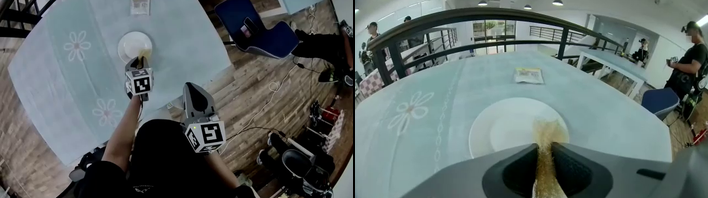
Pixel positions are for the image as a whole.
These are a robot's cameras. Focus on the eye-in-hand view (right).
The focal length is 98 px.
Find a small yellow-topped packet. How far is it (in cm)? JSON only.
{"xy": [529, 74], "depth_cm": 31.1}
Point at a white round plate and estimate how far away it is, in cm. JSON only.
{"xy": [509, 128], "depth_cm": 15.2}
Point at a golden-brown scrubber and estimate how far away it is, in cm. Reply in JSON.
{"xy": [547, 158], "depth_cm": 9.5}
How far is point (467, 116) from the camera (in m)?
0.156
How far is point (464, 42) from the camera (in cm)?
418.8
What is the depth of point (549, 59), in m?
0.486
